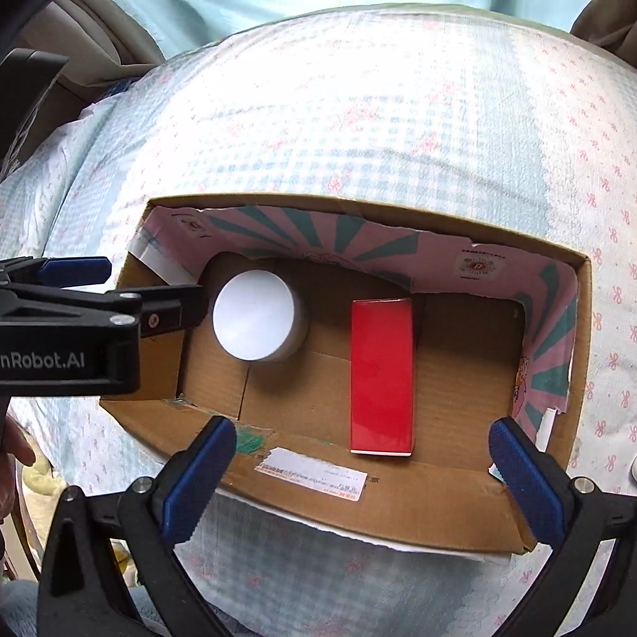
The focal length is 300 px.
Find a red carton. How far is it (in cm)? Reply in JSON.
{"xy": [382, 332], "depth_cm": 19.7}
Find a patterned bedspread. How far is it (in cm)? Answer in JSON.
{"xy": [519, 127], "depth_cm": 22.7}
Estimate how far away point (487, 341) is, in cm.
21.8
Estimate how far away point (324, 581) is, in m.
0.21
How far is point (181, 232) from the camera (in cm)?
22.0
